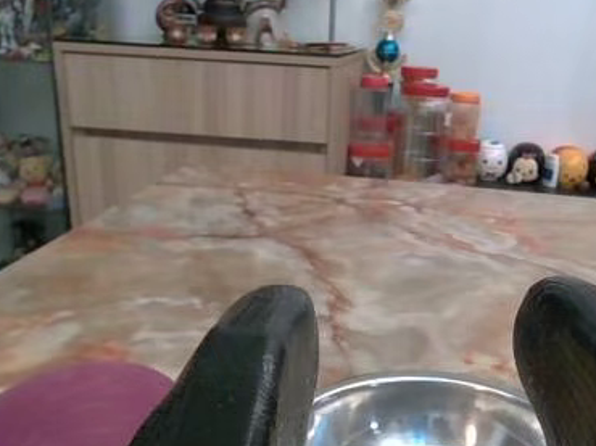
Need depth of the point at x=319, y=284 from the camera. 0.584 meters
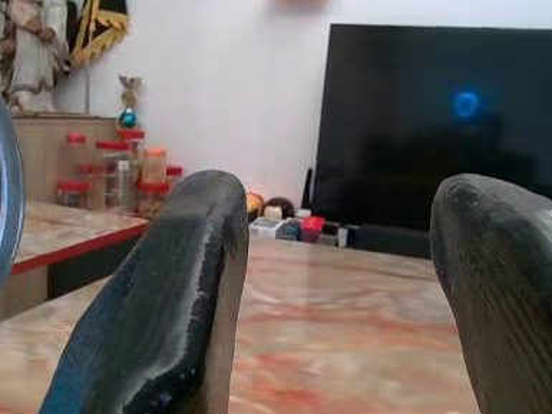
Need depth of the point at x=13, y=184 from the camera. 0.212 meters
